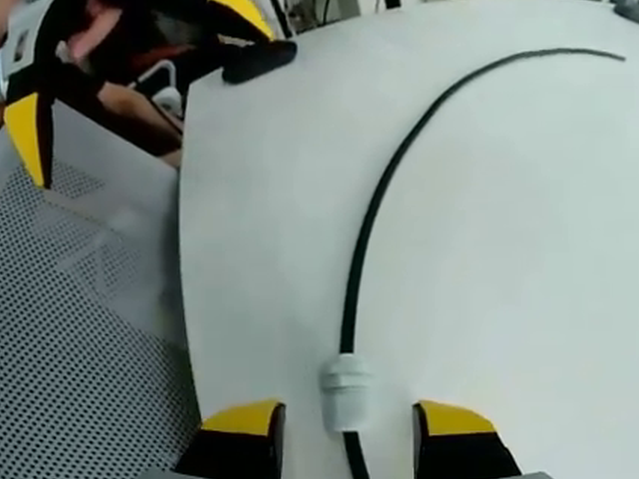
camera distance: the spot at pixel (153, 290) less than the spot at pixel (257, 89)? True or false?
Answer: true
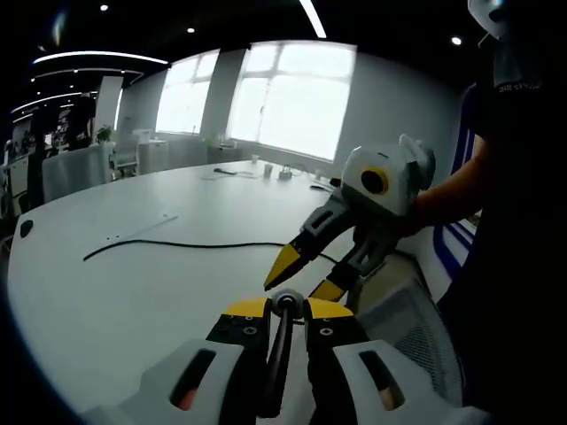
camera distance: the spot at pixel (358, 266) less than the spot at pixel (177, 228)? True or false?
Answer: true
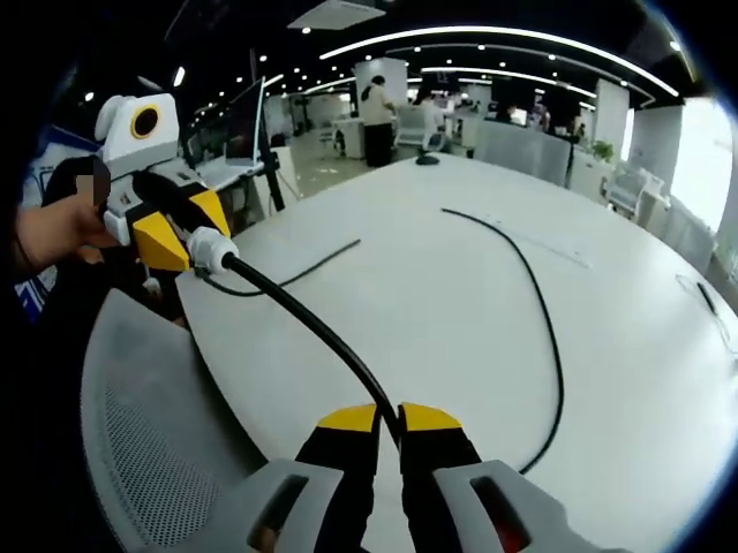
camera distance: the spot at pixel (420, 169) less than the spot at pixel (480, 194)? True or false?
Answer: false
